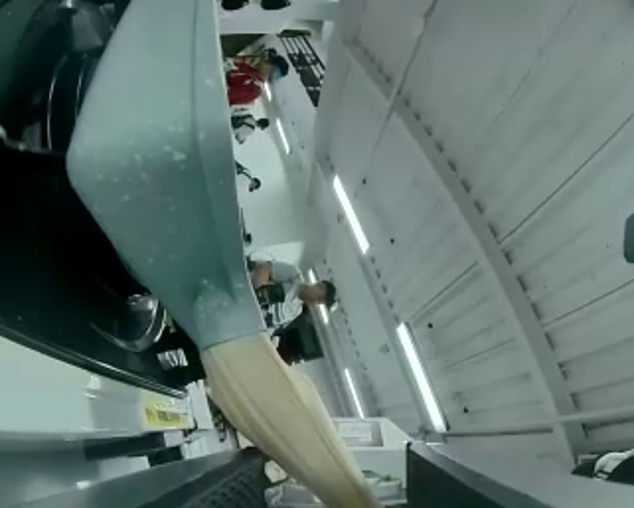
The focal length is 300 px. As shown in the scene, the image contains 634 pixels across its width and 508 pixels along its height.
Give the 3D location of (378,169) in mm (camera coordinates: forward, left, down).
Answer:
(3766, -770, -1103)

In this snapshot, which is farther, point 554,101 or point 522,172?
point 522,172

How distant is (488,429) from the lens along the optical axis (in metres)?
2.362

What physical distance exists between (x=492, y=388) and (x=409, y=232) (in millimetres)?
1905

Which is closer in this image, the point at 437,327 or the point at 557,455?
the point at 557,455

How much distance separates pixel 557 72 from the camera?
4.682 feet

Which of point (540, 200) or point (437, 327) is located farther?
point (437, 327)

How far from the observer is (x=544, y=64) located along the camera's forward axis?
4.927ft

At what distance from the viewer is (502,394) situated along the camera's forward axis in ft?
7.243

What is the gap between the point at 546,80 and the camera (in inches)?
59.92

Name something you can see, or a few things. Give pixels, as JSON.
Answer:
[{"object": "handle", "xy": [297, 445]}]

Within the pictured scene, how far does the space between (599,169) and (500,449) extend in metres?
2.642

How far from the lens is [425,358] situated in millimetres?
3377

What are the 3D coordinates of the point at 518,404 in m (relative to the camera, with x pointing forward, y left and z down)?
(2.031, -1.742, 1.260)

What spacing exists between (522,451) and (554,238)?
1958 millimetres

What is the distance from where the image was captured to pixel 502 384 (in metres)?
2.210

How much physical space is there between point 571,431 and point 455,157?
2420mm

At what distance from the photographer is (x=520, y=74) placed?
1.692 metres
